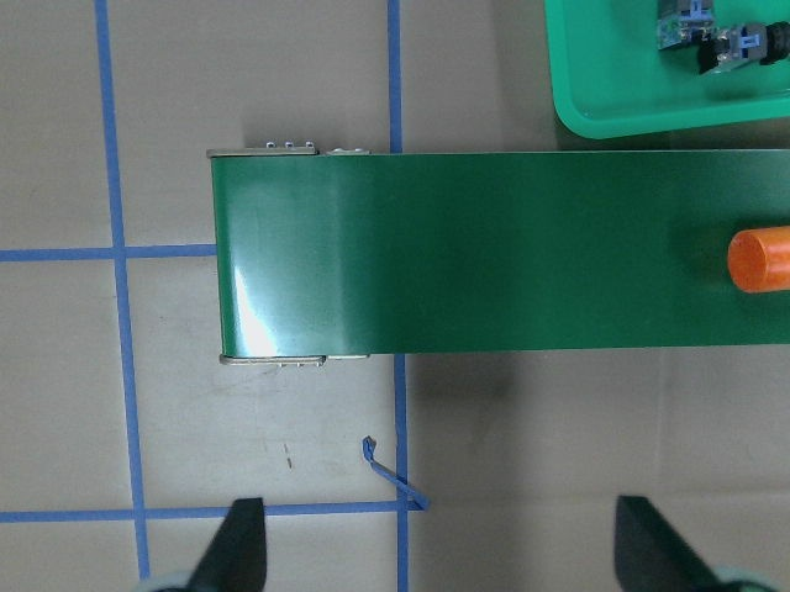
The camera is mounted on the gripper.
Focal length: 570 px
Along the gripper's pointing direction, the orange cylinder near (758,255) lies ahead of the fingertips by 257 millimetres.
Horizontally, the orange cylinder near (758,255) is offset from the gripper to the right.
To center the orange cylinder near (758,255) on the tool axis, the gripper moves 247 millimetres to the right and 61 millimetres up.
